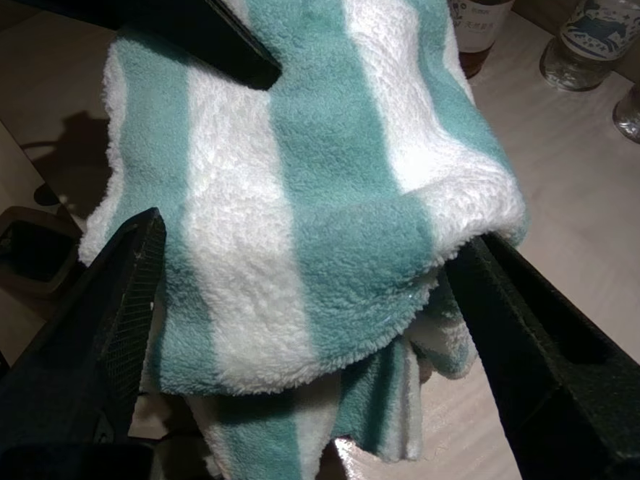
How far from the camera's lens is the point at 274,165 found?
114 mm

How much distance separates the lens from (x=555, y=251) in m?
0.381

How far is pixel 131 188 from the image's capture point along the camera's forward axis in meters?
0.120

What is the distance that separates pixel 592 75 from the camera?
44.6 cm

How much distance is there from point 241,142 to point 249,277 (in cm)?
3.5

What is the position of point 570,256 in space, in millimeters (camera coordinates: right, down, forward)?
(192, 13, 380)

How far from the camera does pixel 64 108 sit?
0.442 metres

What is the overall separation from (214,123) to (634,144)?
0.441 meters

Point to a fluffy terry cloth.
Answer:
(303, 220)

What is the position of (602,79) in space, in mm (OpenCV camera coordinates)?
(258, -148, 457)

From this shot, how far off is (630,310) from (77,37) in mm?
577

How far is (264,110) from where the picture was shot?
11.7 centimetres

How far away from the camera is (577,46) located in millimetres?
424

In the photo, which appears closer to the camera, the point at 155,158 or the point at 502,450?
the point at 155,158

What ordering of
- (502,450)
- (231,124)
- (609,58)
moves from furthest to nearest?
(609,58), (502,450), (231,124)

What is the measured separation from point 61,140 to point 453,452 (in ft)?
1.398

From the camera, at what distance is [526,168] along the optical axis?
418 mm

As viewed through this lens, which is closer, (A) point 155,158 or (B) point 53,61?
(A) point 155,158
